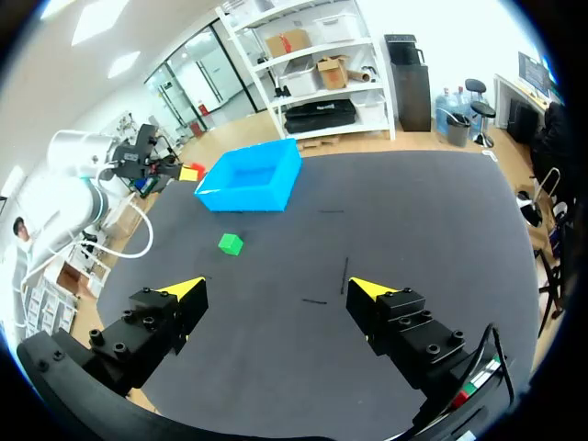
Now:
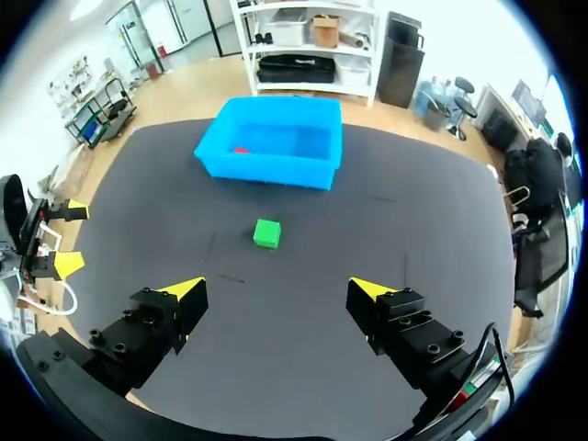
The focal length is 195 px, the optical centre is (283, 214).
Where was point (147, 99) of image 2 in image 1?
[193, 155]
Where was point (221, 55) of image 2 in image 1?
[257, 111]
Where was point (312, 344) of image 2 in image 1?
[246, 331]
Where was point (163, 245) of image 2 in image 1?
[174, 257]
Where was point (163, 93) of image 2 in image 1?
[207, 149]
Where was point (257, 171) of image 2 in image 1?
[233, 202]
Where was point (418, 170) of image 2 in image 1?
[379, 178]
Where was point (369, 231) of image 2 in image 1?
[312, 239]
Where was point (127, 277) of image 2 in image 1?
[148, 278]
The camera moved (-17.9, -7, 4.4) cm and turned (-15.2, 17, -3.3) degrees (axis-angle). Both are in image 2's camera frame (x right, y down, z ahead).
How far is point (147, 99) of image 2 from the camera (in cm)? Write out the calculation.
Same point in image 1: (193, 155)
Lens distortion: too large to triangulate
Depth ≈ 214.8 cm
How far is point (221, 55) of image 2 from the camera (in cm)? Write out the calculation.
Same point in image 1: (257, 111)
Lens distortion: too large to triangulate
Depth ≈ 242.0 cm
